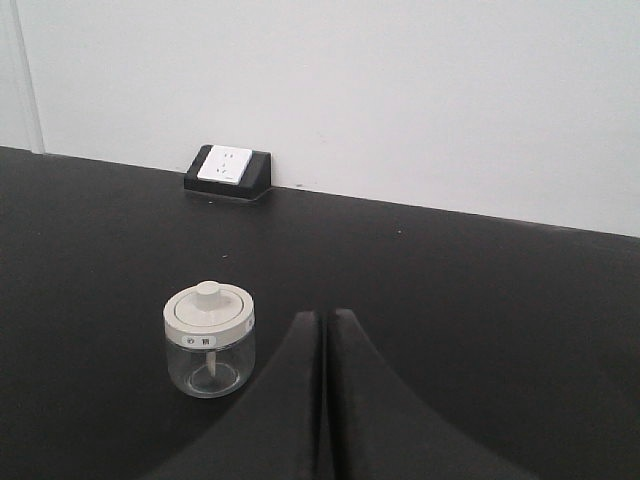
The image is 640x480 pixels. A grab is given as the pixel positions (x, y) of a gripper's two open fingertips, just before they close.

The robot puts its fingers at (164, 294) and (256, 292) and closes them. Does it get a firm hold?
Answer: No

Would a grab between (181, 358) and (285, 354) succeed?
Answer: No

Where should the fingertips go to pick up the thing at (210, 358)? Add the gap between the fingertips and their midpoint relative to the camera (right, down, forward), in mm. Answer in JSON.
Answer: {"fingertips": [[158, 323], [259, 311]], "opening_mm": 90, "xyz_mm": [-101, 87, 455]}

